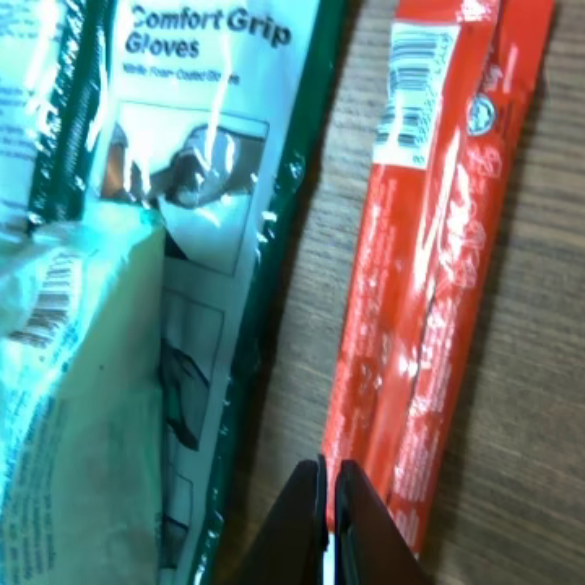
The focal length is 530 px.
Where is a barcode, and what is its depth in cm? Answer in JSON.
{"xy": [59, 294], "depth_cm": 11.7}
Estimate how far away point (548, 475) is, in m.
0.11
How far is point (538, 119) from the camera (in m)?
0.11
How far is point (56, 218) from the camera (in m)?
0.15
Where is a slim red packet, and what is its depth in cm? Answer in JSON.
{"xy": [467, 51], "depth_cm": 11.1}
